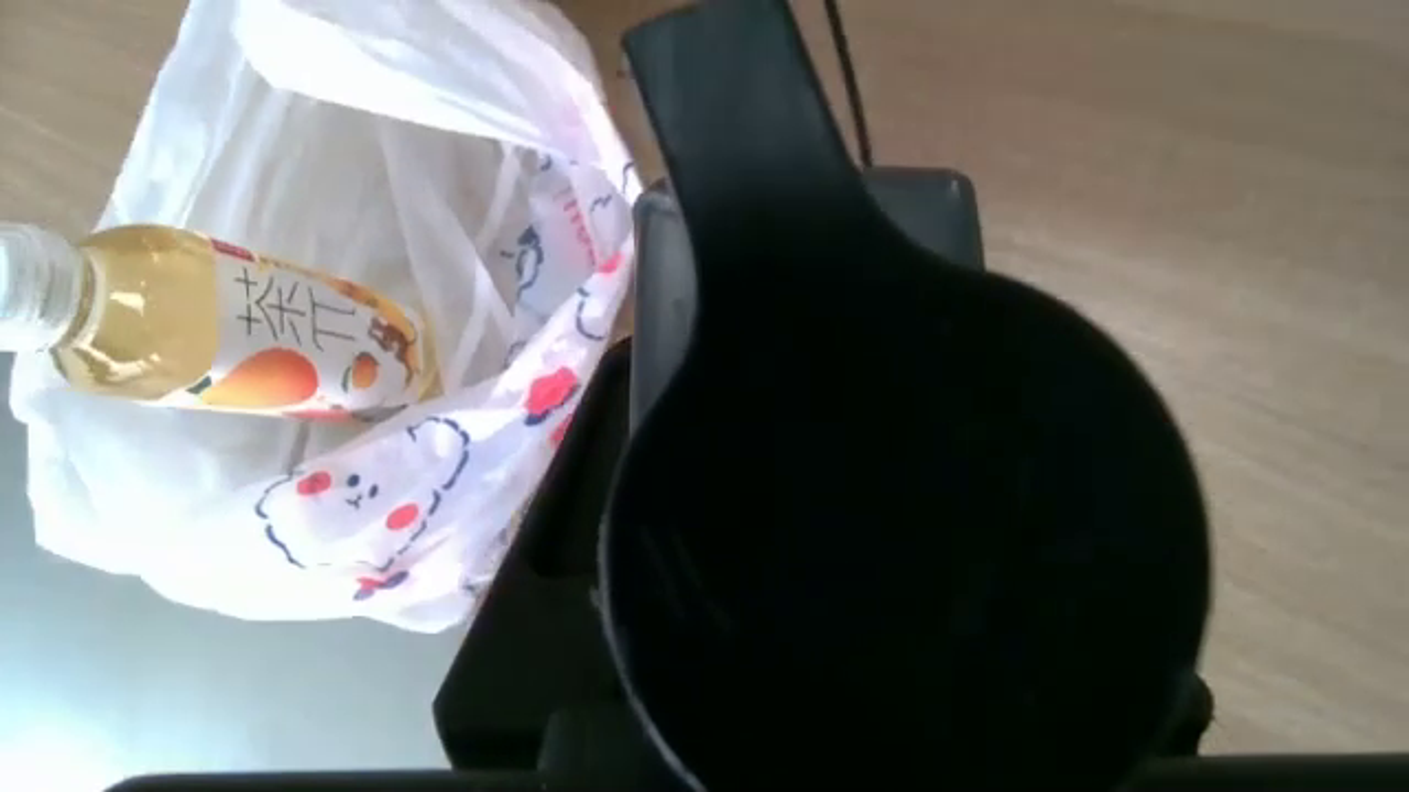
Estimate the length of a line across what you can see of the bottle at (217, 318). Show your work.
Physical span ~ 6.3 cm
Opposite edges: (210, 407), (224, 242)
Apparent span = sqrt((224 - 210)**2 + (407 - 242)**2) = 166 px
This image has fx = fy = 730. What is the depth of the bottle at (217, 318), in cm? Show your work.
Depth = focal length * physical span / apparent span = 730 * 6.3 / 166 = 27.7 cm
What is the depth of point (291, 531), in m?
0.30
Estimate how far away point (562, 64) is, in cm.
28.9
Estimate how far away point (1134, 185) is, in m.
0.29
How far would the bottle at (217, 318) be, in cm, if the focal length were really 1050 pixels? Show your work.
Depth = focal length * physical span / apparent span = 1050 * 6.3 / 166 = 39.8 cm
